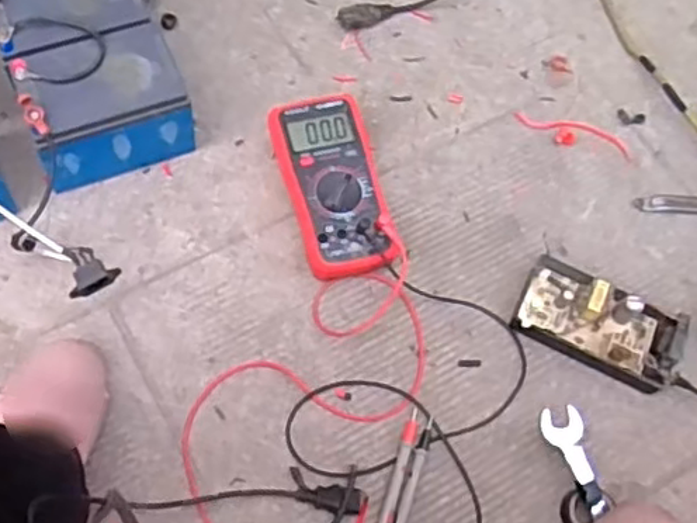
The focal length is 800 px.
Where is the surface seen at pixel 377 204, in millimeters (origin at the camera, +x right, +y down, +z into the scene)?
(28, -56, 784)

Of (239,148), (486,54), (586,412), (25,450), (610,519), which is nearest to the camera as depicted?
(25,450)

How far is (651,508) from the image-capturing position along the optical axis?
68.8cm

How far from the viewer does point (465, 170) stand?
2.833 ft

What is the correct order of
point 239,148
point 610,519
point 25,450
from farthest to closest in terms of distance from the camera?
point 239,148 > point 610,519 > point 25,450

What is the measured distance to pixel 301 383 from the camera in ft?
2.424

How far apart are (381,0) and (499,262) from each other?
34.1cm

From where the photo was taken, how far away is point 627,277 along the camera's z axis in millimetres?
829

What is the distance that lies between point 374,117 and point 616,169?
268 mm

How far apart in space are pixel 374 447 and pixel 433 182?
0.293m

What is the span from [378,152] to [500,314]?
21.4 cm

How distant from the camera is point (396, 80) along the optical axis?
903mm

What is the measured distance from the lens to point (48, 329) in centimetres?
73.0

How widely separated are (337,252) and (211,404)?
185 millimetres

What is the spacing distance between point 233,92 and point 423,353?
0.352 metres

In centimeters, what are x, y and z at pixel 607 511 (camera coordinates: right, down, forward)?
(22.2, 21.4, 70.3)

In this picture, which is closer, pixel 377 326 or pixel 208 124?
pixel 377 326

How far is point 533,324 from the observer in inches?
30.47

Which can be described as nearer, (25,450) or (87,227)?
(25,450)

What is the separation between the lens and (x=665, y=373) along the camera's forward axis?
0.744 m

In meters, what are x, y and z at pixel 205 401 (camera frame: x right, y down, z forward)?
(-0.130, 0.127, 0.724)

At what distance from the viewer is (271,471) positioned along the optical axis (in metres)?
0.705
